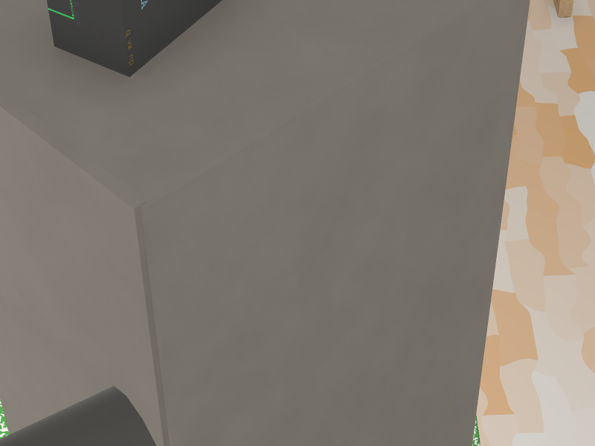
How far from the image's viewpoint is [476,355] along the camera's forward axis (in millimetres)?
1122

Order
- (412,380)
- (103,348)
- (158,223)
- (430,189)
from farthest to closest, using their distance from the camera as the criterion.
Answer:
(412,380) > (430,189) > (103,348) > (158,223)

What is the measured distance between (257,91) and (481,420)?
64.10 inches

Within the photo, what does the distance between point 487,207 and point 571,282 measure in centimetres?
161.2

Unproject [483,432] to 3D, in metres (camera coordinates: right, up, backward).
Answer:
(0.318, -0.359, -2.300)

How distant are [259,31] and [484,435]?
62.30 inches

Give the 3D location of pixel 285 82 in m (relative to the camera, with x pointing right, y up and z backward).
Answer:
(-0.007, 0.083, -0.789)

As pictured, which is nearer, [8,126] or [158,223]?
[158,223]

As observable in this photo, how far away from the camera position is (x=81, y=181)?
0.74 meters

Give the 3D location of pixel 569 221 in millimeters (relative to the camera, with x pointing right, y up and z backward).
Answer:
(543, 2, -2681)

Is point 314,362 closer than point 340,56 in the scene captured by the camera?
No

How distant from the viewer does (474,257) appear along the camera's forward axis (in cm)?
102.4

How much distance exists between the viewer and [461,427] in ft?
3.86

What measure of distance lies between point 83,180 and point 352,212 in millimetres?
199

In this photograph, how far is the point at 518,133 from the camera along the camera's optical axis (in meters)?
2.88

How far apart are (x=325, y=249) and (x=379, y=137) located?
0.08 meters

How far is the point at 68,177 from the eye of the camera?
0.75 m

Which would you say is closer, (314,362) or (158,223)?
(158,223)

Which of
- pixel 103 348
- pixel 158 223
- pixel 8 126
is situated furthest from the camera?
pixel 103 348

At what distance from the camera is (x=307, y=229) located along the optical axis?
83.5 cm

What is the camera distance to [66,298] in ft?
2.78

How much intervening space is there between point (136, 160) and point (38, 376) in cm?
28.8

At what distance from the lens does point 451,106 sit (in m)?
0.89
